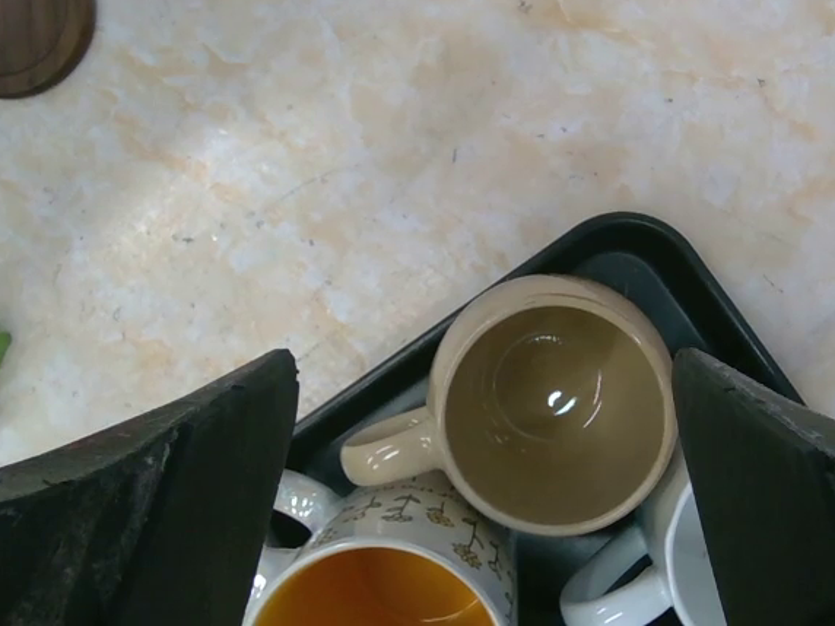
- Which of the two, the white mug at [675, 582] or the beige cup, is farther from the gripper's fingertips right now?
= beige cup
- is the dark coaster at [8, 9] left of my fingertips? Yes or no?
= yes
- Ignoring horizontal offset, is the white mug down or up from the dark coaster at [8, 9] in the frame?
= down
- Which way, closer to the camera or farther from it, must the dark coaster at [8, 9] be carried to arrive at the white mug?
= closer
